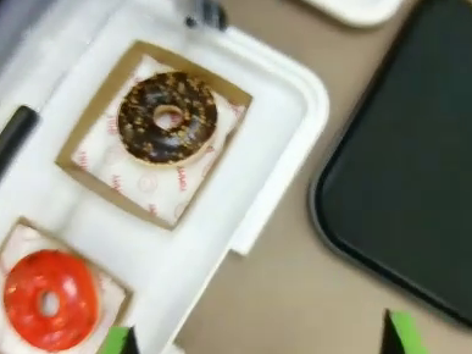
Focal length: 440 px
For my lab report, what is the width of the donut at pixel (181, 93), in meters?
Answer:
Somewhere near 0.089 m.
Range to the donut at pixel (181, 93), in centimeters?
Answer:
Somewhere near 38.7 cm.
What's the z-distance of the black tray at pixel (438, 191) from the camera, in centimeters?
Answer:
It's about 40.9 cm away.
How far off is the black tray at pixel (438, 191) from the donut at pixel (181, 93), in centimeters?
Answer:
About 26.9 cm.
